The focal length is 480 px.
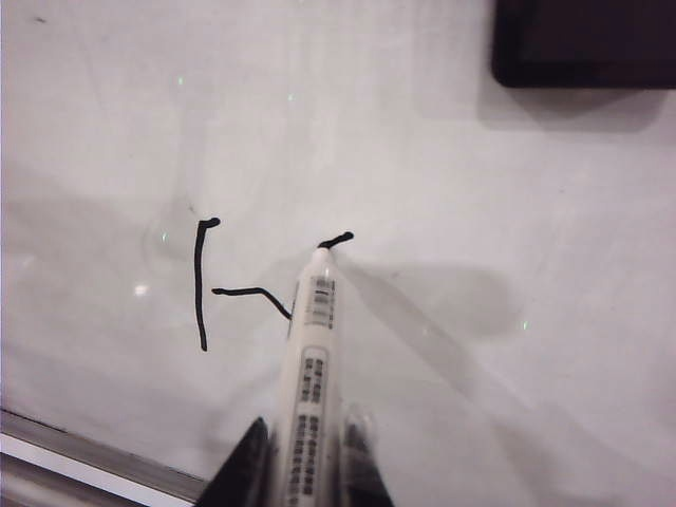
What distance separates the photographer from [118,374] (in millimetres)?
236

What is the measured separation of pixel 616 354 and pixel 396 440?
0.093m

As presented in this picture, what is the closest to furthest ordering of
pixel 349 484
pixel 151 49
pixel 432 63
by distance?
pixel 349 484
pixel 432 63
pixel 151 49

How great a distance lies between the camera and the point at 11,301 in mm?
236

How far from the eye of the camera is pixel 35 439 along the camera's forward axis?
0.273 meters

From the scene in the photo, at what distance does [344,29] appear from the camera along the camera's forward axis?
14.5 centimetres

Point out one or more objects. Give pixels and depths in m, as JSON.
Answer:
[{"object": "vertical stroke", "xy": [199, 286], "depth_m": 0.200}, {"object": "marker", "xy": [314, 348], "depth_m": 0.125}, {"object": "wavy horizontal stroke", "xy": [250, 292], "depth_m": 0.194}, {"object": "whiteboard", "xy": [444, 158], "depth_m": 0.152}, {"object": "short fresh stroke", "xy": [339, 239], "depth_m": 0.174}]

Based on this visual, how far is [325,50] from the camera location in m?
0.149

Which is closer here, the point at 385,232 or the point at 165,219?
the point at 385,232

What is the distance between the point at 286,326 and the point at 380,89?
0.100 m

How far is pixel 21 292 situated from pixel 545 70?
24.1 cm

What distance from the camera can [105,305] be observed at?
0.719 feet

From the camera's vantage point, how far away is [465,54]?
0.139m

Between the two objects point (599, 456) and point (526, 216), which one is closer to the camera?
point (526, 216)

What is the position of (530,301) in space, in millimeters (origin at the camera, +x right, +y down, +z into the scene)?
(63, 16, 164)

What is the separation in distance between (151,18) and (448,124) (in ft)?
0.339

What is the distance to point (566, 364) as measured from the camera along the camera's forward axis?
16.9 centimetres

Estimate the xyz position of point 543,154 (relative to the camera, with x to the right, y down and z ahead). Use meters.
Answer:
(0.059, -0.029, 0.144)
